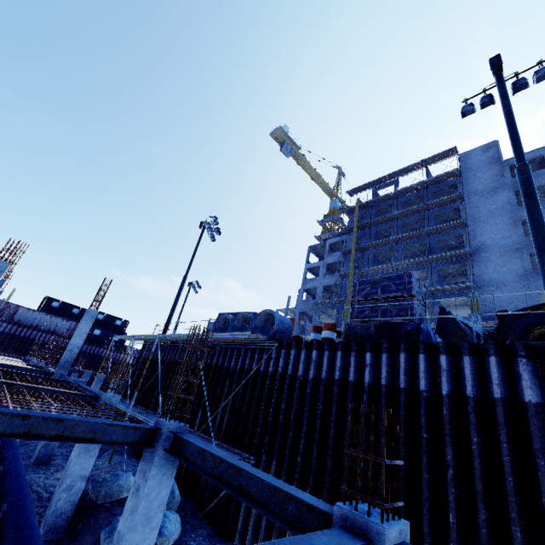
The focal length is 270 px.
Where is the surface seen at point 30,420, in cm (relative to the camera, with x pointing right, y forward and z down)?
(-429, 482, 262)

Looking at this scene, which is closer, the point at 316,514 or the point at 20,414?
the point at 316,514

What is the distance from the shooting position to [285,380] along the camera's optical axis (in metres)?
10.2

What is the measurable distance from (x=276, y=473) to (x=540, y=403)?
284 inches

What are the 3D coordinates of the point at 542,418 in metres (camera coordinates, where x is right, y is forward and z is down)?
(5.32, 5.38, 2.88)

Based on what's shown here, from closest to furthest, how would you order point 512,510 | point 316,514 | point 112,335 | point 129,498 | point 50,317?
point 316,514 < point 512,510 < point 129,498 < point 50,317 < point 112,335

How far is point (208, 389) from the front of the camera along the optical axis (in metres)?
12.9

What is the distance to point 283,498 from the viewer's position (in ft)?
12.7

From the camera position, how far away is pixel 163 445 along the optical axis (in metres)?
6.05

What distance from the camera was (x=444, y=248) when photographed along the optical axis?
117ft

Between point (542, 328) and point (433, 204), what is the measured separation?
102 feet

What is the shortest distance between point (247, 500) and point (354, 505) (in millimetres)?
1774

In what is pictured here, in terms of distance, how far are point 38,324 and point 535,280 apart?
57.4 m

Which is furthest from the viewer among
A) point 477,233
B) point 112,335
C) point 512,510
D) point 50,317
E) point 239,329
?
point 112,335

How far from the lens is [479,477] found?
555cm

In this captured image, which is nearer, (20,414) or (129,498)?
(20,414)

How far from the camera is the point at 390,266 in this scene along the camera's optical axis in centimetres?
3506

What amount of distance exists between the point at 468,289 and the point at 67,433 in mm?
33703

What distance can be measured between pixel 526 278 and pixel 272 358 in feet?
93.6

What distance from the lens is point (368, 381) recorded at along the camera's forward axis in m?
7.93

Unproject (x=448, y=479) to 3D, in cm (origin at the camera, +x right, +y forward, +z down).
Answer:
(378, 585, 445)

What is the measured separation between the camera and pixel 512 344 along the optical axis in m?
6.16

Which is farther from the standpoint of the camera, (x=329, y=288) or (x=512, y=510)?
(x=329, y=288)
